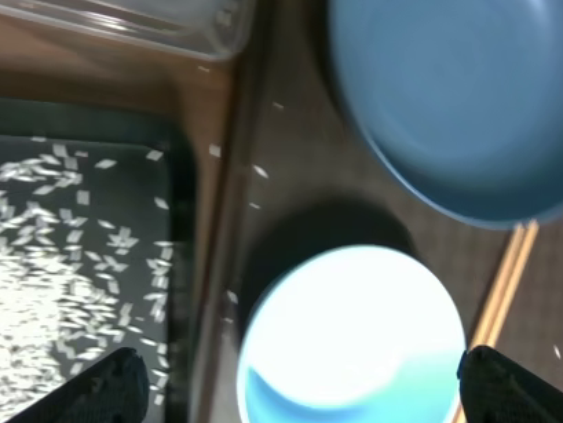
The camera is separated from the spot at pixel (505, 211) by two hundred fifty-two millimetres.
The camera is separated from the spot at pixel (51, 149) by two hundred sixteen millimetres.
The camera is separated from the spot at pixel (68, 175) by two hundred eighteen millimetres.
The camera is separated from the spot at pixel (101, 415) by eighty-three millimetres.
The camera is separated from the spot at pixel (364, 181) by two hundred sixty-four millimetres.
